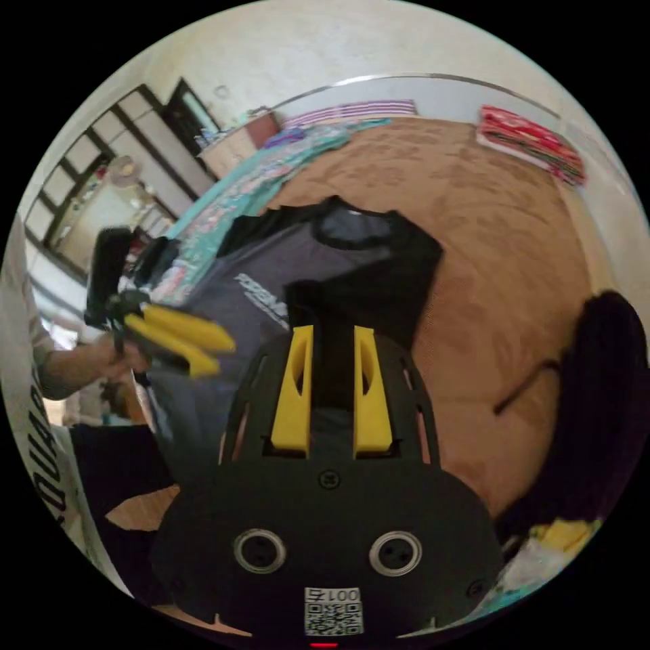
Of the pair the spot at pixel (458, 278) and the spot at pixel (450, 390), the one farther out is the spot at pixel (458, 278).
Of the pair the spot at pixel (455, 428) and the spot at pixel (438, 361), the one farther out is the spot at pixel (438, 361).
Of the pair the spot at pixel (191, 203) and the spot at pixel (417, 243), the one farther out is the spot at pixel (191, 203).
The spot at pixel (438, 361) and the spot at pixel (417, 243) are 0.213 m apart.
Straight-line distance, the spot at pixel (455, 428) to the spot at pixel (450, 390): 0.051 m.
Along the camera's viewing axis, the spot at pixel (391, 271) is 0.301 m out.
